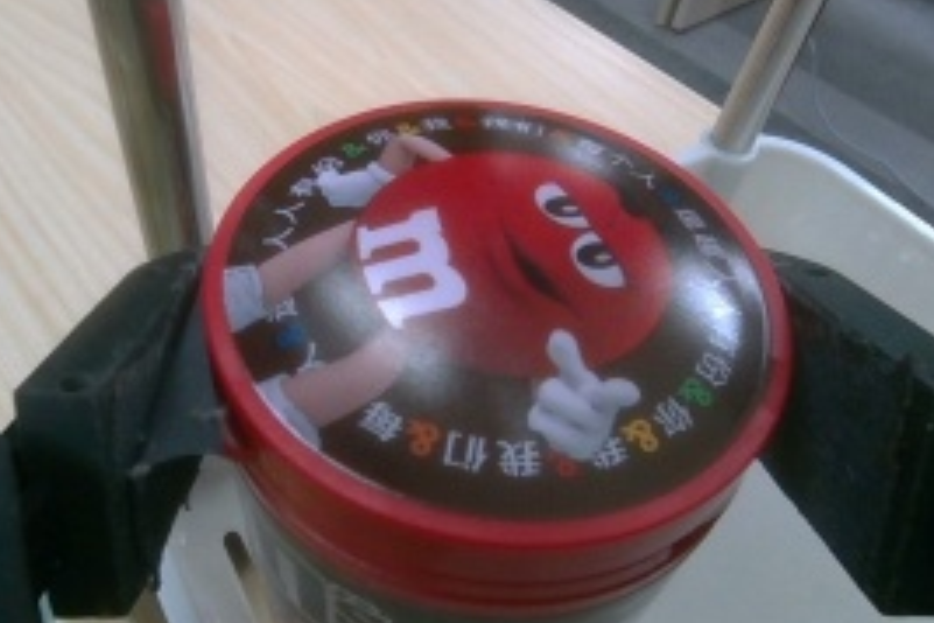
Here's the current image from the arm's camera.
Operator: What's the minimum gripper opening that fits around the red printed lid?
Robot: about 57 mm
